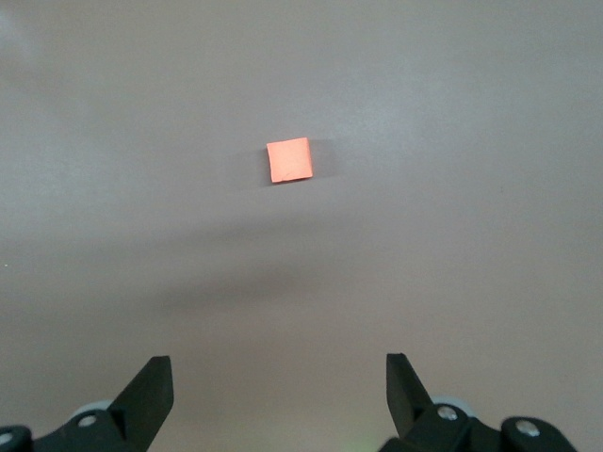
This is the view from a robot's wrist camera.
- Compute the distance along the gripper's forward axis from the finger tips to the orange block at x=289, y=155. Use mm.
- Approx. 415 mm.
- The orange block at x=289, y=155: does the gripper go up or down in its camera picture to point straight at it?
- Up from the camera's view.
